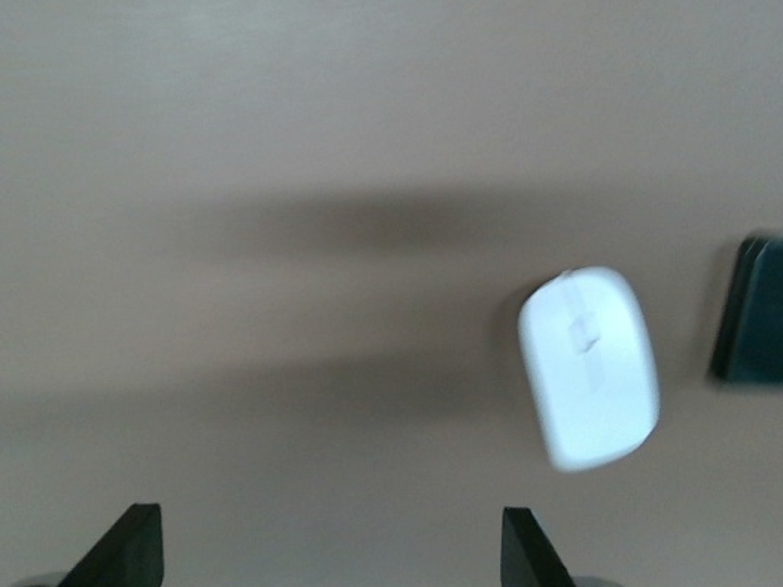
Operator: Is the mouse seen at x=584, y=335 to your left, gripper-wise?
Options: No | Yes
Robot: No
Operator: Compute the depth of the mouse seen at x=584, y=335 in camera coordinates.
Options: 0.575 m | 0.301 m
Robot: 0.301 m
Operator: how far up or down should you move the gripper, in its own frame, to line up on the mouse seen at x=584, y=335?
Options: 0.032 m down | 0.032 m up
Robot: 0.032 m up
